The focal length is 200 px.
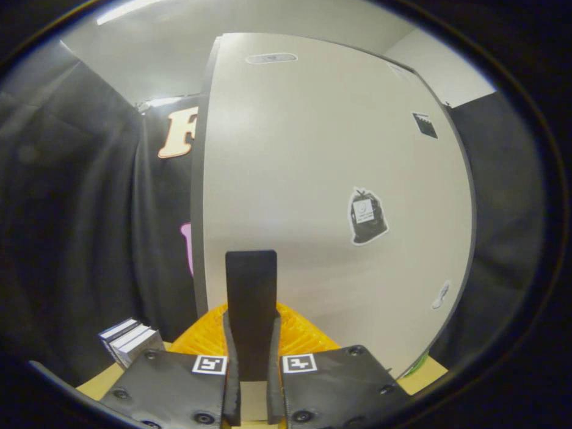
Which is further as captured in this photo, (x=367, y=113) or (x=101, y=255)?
(x=101, y=255)

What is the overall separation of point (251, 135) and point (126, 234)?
836mm

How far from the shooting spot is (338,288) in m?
0.153

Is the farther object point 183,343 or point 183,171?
point 183,171

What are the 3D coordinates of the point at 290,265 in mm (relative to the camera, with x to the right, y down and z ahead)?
(4, 44, 148)

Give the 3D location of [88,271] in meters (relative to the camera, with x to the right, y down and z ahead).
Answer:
(-0.685, 0.228, 0.413)

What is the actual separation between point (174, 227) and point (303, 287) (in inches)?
28.23

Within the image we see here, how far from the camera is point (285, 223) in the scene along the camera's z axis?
150 millimetres

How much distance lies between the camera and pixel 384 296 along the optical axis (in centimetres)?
16.0

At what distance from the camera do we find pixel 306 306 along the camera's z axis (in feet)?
0.482

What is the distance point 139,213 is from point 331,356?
90.6 centimetres

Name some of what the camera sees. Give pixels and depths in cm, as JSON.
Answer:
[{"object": "dark flat handle", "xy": [251, 299], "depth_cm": 10.9}]

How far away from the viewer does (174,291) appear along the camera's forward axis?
26.39 inches

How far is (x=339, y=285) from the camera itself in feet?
0.502

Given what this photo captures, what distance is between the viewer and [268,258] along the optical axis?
116mm

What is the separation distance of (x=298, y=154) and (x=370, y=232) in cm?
9.6

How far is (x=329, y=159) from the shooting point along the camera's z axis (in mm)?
161

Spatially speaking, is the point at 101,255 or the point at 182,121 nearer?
the point at 101,255
